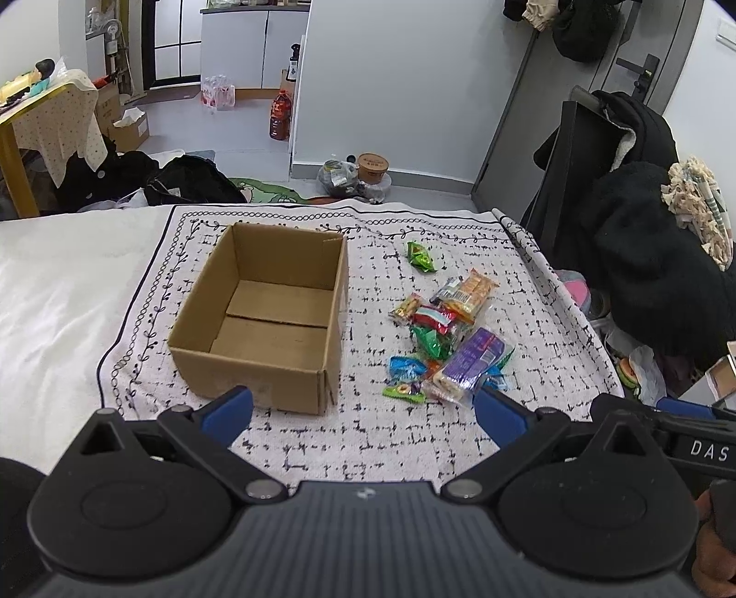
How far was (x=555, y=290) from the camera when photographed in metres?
0.497

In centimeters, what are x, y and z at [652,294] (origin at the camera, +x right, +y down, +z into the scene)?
(45.7, -1.9, 40.0)

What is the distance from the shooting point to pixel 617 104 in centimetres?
45.4

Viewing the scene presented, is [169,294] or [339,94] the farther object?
[339,94]

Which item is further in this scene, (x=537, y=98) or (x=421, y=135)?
(x=421, y=135)

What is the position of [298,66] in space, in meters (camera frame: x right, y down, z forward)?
(-0.276, -1.003, 1.156)

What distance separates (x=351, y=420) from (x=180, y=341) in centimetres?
19.6

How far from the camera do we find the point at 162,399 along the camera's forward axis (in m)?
0.324

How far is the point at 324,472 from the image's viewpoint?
316 mm

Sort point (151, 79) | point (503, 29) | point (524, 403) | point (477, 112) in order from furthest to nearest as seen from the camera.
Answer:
point (151, 79)
point (477, 112)
point (503, 29)
point (524, 403)

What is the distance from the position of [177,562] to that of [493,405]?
0.111 metres

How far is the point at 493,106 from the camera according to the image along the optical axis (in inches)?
50.04

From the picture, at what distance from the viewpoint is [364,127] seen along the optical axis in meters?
1.343

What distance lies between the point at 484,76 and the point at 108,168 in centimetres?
164.5

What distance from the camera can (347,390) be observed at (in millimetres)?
383

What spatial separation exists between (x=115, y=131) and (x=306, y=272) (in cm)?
177.1

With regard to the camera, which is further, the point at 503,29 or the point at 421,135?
the point at 421,135

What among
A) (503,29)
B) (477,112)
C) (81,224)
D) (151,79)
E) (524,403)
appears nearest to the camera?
(524,403)

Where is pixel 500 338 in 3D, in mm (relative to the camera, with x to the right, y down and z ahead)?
(188, 44, 450)

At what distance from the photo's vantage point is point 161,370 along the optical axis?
347 mm

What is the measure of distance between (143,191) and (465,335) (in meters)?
1.117

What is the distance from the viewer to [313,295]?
45.9cm

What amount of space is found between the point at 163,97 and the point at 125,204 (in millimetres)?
1928
